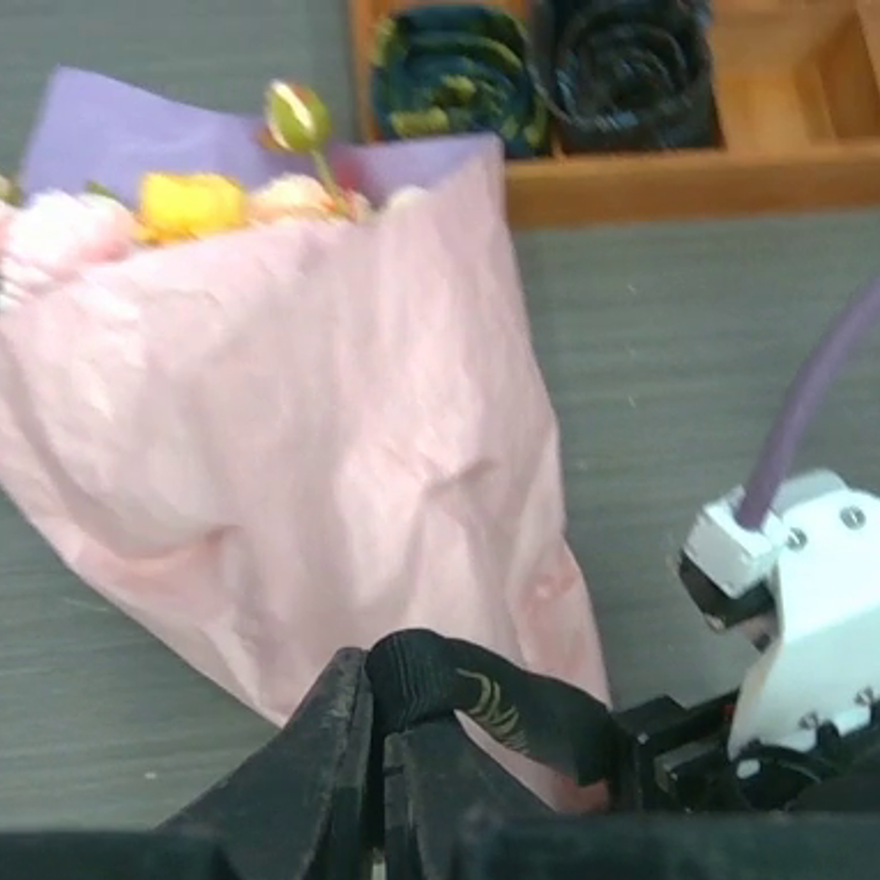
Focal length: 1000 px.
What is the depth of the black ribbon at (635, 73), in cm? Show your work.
Real size ≈ 8.2 cm
Edges: (534, 78), (712, 70)
Size in pixels = √((712 − 534)² + (78 − 70)²) = 178 px
Distance = focal length × real size ÷ size in pixels = 1000 × 8.2 ÷ 178 = 46.1 cm
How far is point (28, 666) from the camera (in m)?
0.443
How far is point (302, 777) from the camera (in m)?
0.094
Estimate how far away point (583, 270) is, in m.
0.507
